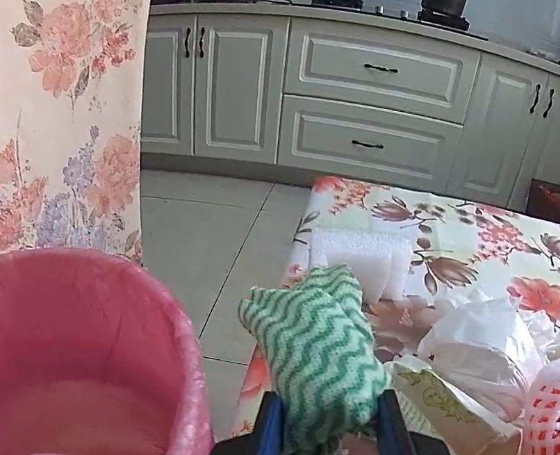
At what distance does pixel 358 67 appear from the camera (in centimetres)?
157.4

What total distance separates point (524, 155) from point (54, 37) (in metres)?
1.72

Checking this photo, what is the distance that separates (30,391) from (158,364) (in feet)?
0.45

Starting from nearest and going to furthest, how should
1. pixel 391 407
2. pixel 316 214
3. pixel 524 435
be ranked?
pixel 391 407 < pixel 524 435 < pixel 316 214

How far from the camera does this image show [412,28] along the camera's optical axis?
1.44 meters

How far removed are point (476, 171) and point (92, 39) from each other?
1.59 meters

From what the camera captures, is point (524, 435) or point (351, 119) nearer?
point (524, 435)

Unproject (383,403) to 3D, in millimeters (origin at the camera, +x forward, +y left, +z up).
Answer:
(110, -29, -49)

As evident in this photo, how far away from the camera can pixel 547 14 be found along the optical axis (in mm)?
1673

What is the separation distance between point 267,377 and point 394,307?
0.427 ft

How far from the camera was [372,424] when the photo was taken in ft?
0.37

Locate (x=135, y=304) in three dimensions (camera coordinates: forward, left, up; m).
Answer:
(0.258, 0.092, -0.046)

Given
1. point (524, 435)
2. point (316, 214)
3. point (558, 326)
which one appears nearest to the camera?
point (524, 435)

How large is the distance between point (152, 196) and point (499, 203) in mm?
1492

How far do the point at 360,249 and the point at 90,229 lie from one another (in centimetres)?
39.3

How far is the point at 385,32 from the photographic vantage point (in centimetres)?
148.4

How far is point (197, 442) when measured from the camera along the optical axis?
0.16 meters

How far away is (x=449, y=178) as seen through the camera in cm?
170.6

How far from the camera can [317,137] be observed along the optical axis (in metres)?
1.75

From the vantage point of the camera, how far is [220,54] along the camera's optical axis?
1.65 m

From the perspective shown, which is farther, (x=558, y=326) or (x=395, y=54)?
(x=395, y=54)

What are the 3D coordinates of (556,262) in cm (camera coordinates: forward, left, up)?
(42.5, -32.1, -3.1)

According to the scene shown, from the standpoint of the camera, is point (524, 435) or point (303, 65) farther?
point (303, 65)
